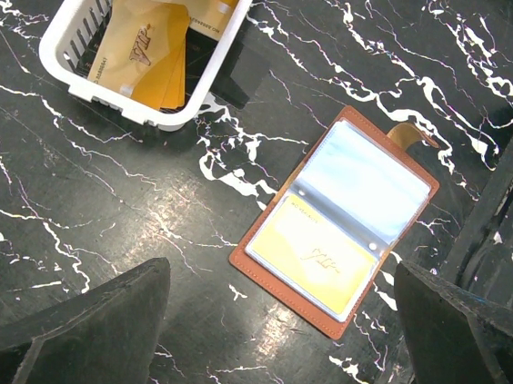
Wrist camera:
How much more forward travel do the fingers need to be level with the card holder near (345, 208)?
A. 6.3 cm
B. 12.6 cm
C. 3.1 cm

B. 12.6 cm

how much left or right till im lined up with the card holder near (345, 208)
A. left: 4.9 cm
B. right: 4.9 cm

B. right: 4.9 cm

